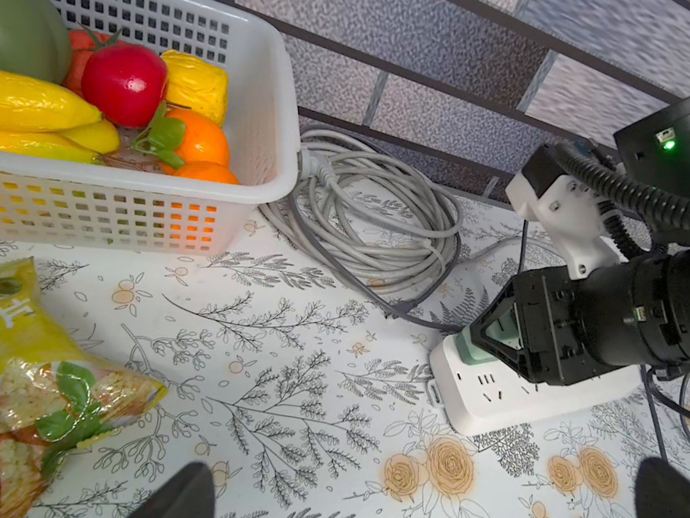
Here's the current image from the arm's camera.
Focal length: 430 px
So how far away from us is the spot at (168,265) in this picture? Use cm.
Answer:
37.2 centimeters
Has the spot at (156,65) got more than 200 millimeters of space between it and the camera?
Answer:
Yep
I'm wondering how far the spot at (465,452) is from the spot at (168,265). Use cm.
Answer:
27.2 centimeters
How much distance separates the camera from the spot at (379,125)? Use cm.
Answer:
54.4 centimeters
